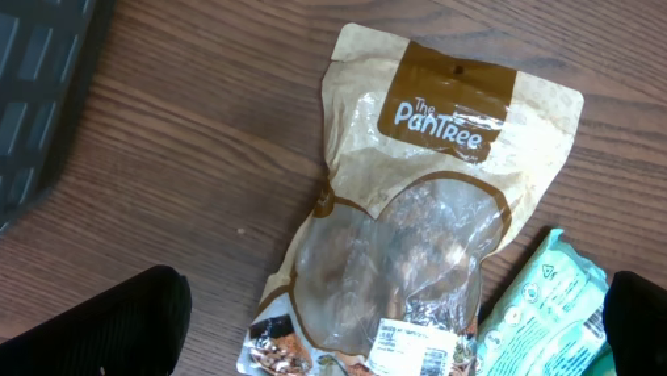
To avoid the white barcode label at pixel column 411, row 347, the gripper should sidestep left.
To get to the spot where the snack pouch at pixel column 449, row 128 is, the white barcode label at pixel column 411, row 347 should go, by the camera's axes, 2.2 cm right, 12.8 cm up and 0.2 cm forward.
